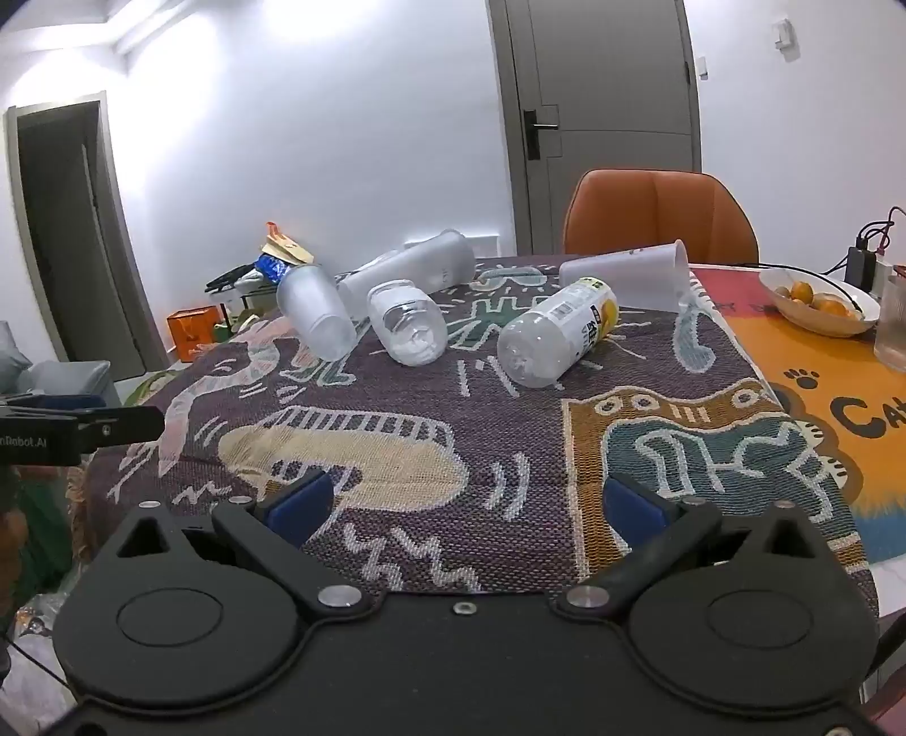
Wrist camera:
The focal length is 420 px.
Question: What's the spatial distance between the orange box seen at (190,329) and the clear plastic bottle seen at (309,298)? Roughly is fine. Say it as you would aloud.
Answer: Two hundred forty centimetres

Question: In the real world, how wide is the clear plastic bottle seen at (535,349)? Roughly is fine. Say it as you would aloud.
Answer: Six centimetres

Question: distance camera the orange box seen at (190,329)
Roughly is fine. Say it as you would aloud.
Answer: Two hundred twenty-seven centimetres

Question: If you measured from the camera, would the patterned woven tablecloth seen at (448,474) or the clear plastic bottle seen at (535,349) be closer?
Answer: The patterned woven tablecloth

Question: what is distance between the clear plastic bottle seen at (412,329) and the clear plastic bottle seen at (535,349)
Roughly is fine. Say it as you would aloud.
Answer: Twelve centimetres

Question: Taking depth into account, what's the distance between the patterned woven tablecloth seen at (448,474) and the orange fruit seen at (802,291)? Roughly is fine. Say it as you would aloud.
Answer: Fifty-two centimetres

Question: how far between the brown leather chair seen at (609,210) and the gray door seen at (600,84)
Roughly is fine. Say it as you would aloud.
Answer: One hundred eight centimetres

